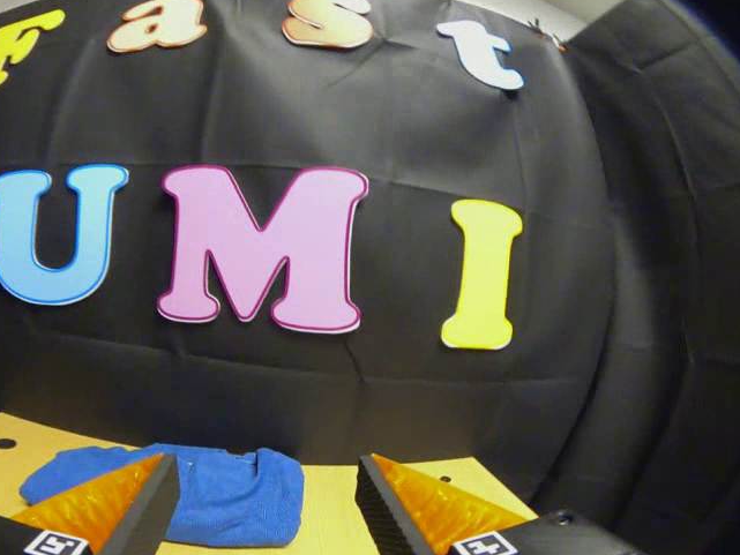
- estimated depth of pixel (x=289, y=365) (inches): 24.2
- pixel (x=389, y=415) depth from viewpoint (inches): 26.2
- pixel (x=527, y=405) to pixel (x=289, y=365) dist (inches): 21.0
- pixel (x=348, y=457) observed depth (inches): 26.0
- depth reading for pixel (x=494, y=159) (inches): 28.8
